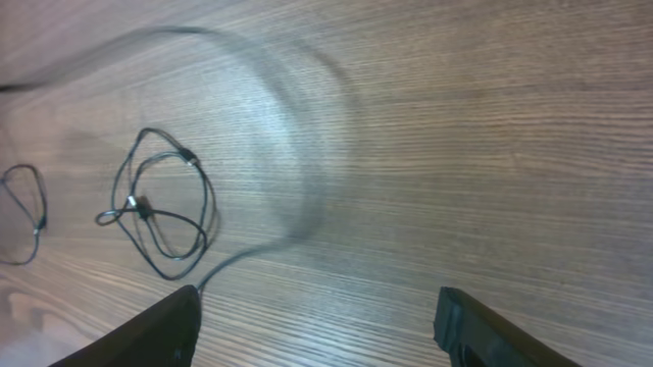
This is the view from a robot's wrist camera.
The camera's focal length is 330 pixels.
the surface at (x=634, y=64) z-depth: 0.175 m.
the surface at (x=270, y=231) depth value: 0.302 m.
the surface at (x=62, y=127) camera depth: 0.461 m.
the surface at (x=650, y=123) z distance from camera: 0.174 m.
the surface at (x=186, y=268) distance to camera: 0.363 m.
